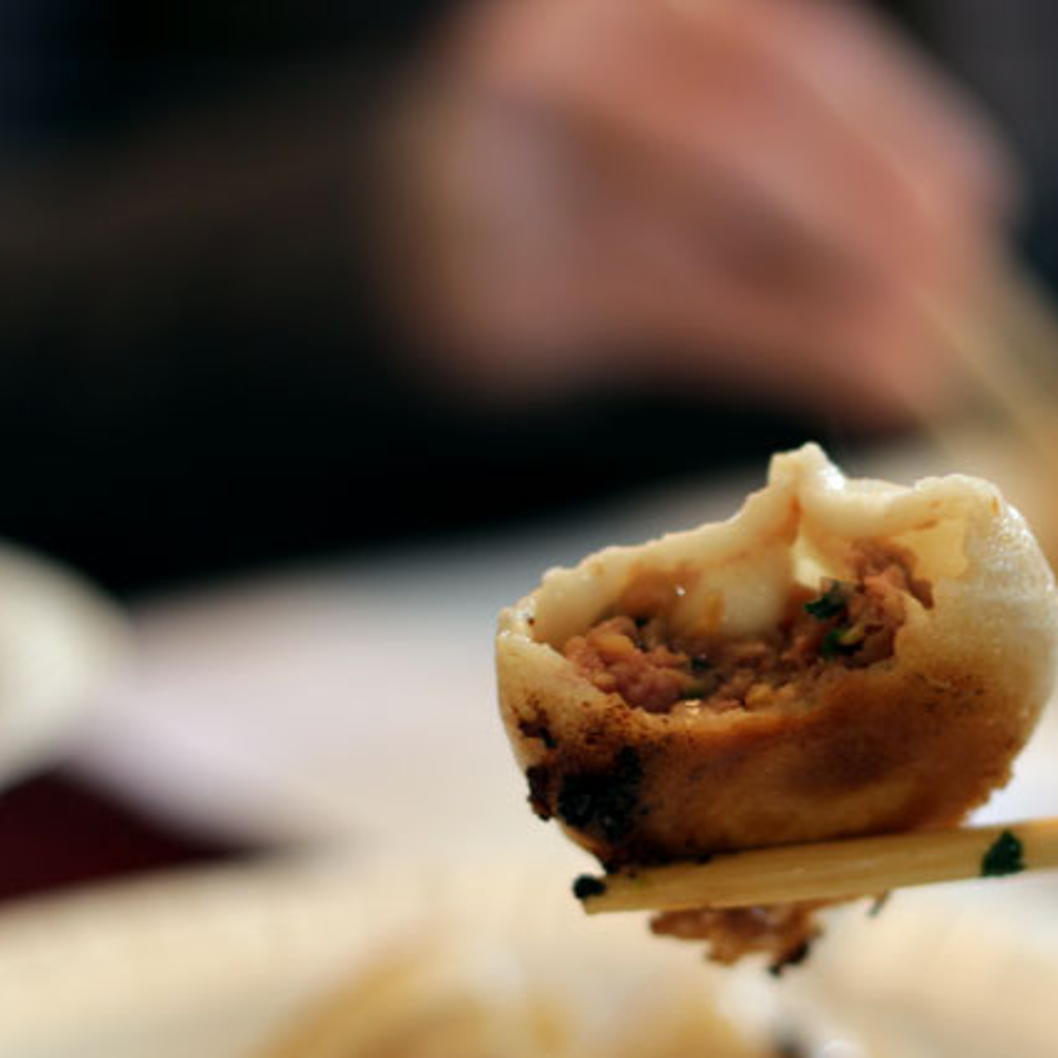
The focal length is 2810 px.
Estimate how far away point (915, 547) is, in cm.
29.6
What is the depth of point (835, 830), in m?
0.310
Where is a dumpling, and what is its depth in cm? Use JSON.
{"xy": [786, 674], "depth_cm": 30.1}
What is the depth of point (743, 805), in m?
0.301
